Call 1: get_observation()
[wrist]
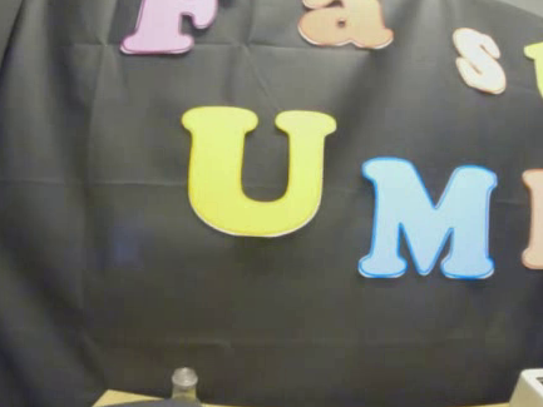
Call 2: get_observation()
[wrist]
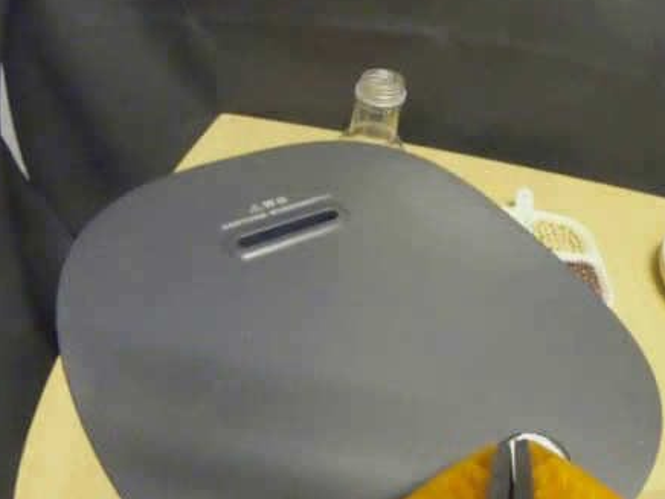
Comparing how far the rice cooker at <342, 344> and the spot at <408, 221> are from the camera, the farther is the spot at <408, 221>.
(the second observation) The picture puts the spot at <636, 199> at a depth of 60.7 cm.
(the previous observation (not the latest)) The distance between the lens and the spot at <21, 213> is 81.2 cm.
